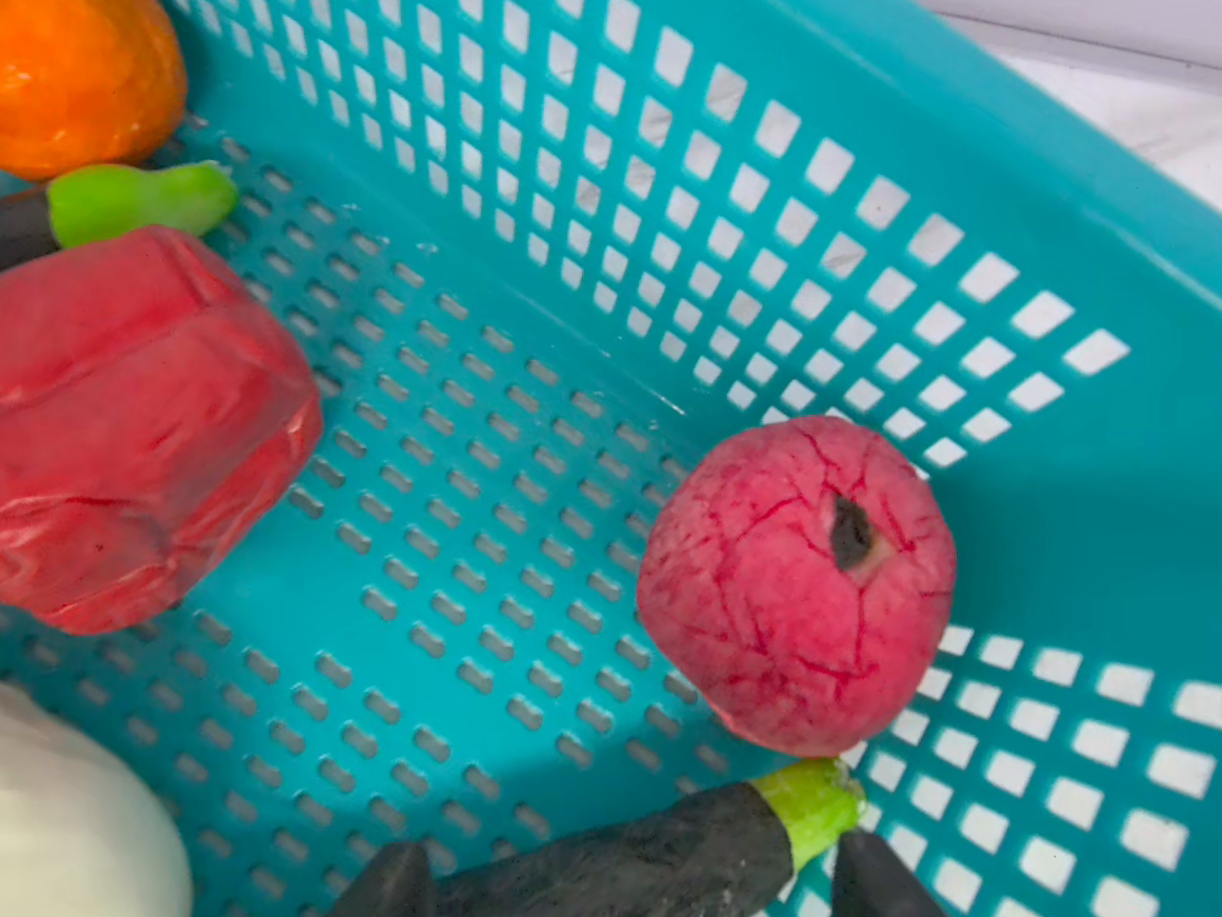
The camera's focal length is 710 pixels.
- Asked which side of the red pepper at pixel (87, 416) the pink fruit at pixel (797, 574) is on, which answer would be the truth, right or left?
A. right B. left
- A
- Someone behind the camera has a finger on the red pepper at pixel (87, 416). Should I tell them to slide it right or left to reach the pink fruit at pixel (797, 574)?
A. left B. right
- B
